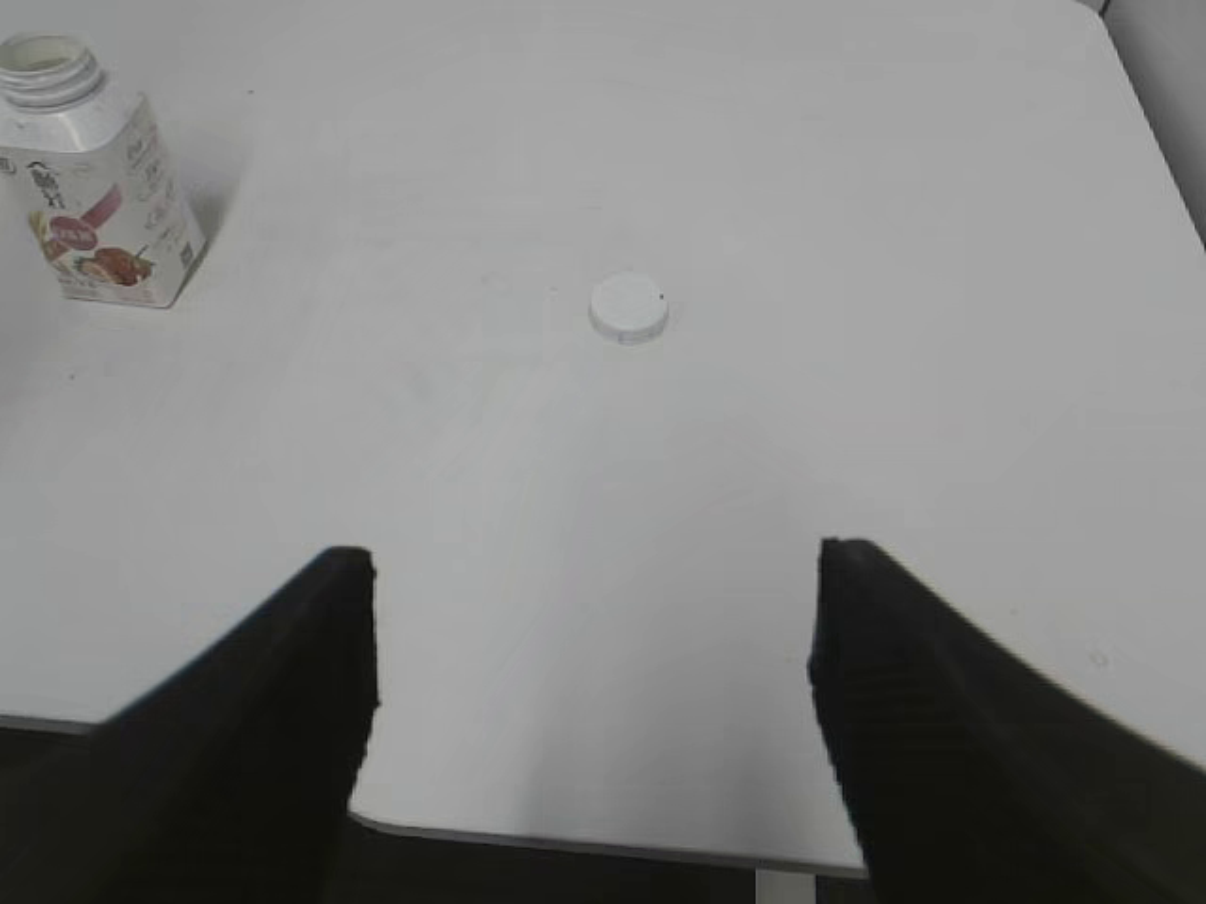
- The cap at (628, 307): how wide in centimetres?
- ~4.0 cm.
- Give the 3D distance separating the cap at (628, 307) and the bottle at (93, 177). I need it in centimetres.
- ~24.5 cm.
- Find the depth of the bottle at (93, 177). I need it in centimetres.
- ~40.1 cm.
